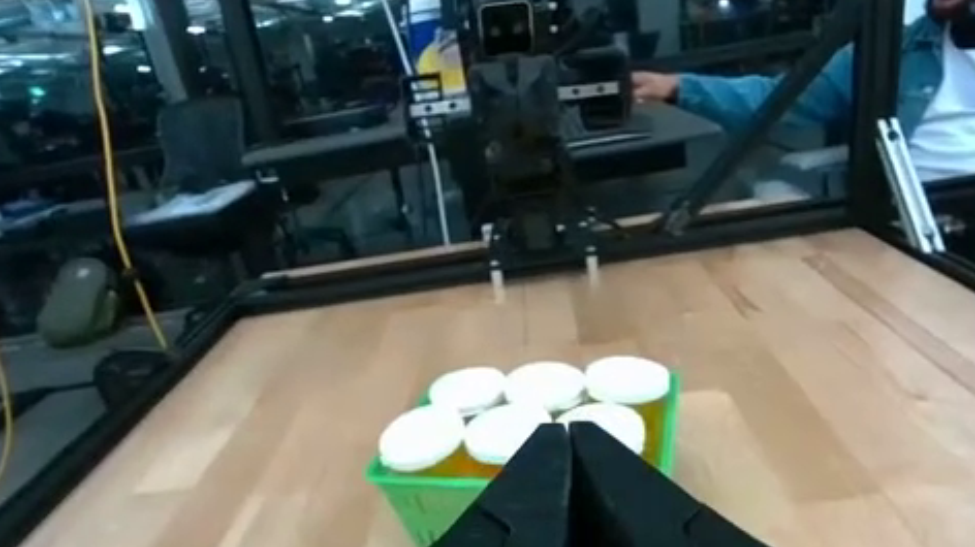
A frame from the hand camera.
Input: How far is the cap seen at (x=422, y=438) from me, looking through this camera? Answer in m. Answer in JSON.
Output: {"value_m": 0.341}
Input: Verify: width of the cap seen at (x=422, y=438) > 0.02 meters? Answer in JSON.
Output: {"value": true}
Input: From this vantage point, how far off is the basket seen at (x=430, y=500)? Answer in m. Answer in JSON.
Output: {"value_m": 0.327}
